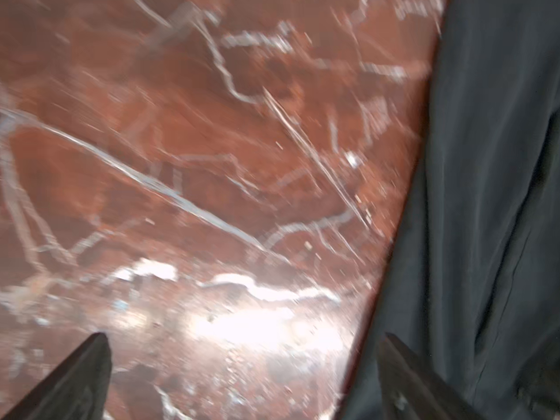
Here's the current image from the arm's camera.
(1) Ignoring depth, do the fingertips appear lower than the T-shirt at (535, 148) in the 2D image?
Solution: Yes
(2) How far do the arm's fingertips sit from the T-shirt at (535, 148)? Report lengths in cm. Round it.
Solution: About 35cm
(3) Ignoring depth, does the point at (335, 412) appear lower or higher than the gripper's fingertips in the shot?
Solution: Lower
